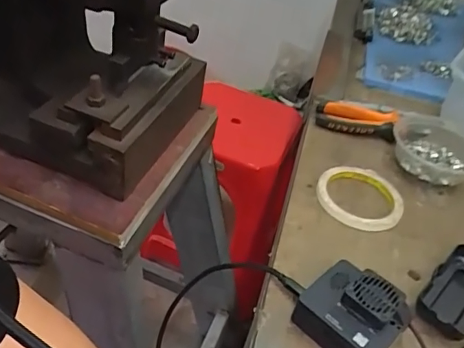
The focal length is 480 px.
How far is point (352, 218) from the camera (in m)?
0.551
